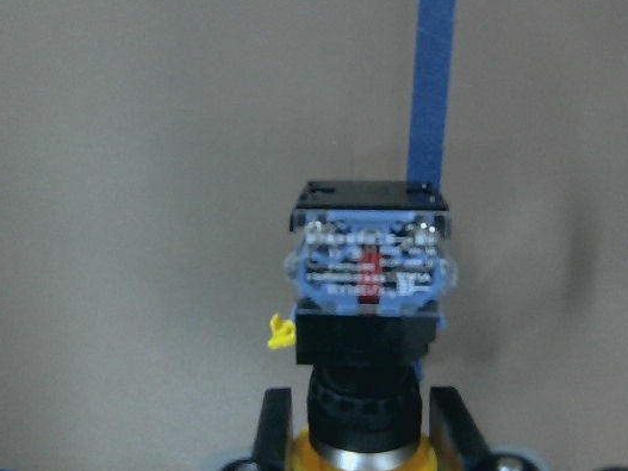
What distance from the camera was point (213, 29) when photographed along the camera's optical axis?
16.0 centimetres

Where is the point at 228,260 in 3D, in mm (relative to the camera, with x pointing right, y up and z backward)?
(-27, -8, -177)

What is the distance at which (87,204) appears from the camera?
0.591 ft

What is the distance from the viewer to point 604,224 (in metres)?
0.156

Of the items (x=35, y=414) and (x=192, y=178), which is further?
(x=35, y=414)

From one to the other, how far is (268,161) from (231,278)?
0.131 ft

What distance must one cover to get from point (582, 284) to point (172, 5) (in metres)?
0.145

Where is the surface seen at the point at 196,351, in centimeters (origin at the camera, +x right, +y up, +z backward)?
(-3.9, -3.9, -18.6)

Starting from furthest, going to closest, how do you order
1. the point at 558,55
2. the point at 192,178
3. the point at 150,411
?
the point at 150,411 → the point at 192,178 → the point at 558,55

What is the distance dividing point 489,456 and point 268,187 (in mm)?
95

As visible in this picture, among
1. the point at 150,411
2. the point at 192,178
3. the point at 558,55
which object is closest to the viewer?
the point at 558,55

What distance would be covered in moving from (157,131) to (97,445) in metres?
0.116

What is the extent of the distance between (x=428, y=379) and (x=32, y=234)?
0.455 feet

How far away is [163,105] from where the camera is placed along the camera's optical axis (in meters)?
0.168

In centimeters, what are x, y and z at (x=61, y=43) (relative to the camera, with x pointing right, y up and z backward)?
(-7.7, 5.9, -16.9)

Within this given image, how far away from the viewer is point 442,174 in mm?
160

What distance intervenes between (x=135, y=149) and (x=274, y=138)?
0.045m

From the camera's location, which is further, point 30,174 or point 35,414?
point 35,414

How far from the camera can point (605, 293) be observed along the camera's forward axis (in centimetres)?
16.0

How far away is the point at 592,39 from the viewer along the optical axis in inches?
5.71

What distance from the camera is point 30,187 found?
0.597 ft

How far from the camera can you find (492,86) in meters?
0.152
